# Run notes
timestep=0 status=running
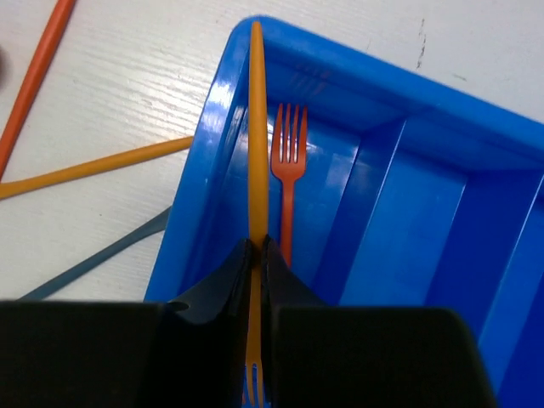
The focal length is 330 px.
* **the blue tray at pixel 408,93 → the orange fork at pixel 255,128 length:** 0.068 m
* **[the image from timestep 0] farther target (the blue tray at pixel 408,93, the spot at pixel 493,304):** the spot at pixel 493,304
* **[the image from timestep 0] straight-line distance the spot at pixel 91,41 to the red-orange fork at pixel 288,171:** 0.147 m
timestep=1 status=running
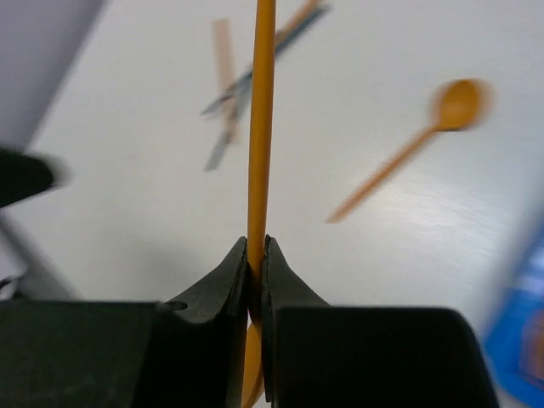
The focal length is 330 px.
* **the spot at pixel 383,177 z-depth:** 0.316 m
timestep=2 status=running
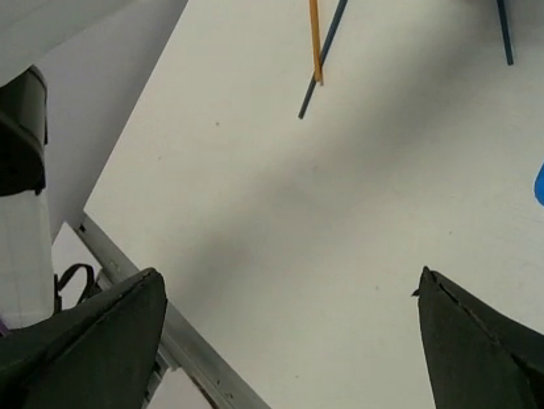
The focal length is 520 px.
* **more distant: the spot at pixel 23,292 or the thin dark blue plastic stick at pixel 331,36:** the thin dark blue plastic stick at pixel 331,36
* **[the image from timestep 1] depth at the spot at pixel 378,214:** 0.311 m
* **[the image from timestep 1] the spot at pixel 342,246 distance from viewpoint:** 0.319 m
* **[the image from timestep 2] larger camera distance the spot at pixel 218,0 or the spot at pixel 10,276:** the spot at pixel 218,0
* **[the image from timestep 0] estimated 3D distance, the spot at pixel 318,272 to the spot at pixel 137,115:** 0.156 m
